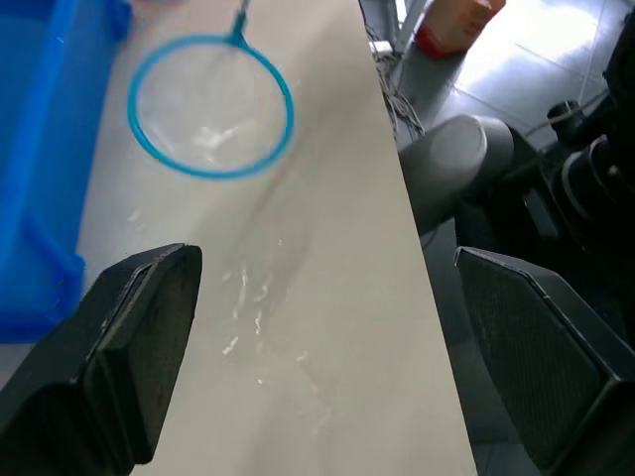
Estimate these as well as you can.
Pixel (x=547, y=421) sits 66mm from the camera.
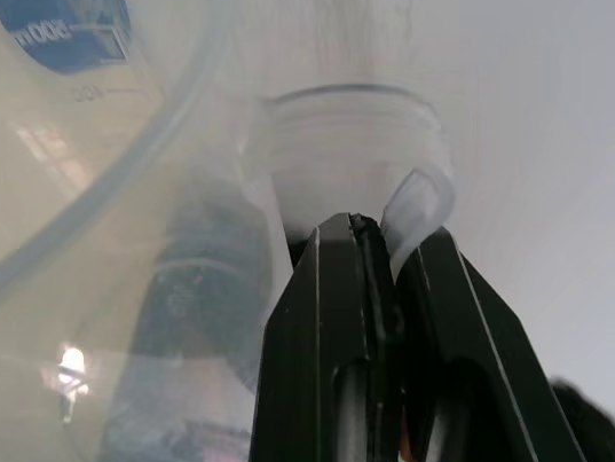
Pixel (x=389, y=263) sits 72mm from the camera.
